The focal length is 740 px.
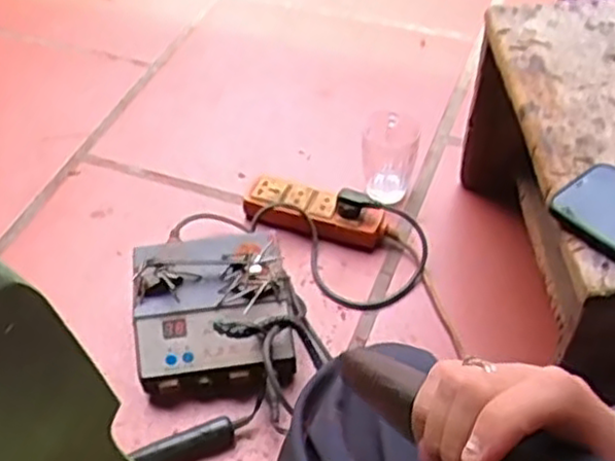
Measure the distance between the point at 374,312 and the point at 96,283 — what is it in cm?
35.7

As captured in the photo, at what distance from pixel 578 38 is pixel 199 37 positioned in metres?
0.657

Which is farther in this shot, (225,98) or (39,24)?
(39,24)

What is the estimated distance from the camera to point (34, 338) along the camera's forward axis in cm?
39.2

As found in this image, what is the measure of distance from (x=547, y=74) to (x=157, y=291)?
1.546 feet

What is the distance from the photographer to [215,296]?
2.726 feet

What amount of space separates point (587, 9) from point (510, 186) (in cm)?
28.6

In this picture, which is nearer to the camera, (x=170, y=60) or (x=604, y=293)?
(x=604, y=293)

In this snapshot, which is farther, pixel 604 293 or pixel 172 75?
pixel 172 75

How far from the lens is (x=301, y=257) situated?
95.9 centimetres

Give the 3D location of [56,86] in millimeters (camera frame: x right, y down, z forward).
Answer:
(-397, -227, 1159)

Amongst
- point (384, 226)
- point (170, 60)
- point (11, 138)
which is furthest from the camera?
point (170, 60)

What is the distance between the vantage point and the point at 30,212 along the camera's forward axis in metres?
1.017

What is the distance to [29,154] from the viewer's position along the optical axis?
42.45 inches

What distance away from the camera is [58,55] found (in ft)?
3.948

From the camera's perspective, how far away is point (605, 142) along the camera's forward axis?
0.680 metres

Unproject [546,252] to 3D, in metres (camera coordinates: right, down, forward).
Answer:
(0.272, 0.025, 0.851)

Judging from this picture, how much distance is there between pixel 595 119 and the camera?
2.288 feet

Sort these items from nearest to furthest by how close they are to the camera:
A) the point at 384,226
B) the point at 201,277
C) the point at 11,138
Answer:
1. the point at 201,277
2. the point at 384,226
3. the point at 11,138

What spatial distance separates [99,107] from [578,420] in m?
1.016

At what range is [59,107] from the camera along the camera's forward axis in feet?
3.698

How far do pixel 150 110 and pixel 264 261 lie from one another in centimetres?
42.7

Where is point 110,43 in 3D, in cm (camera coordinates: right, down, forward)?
(-34.6, -32.9, 129.4)
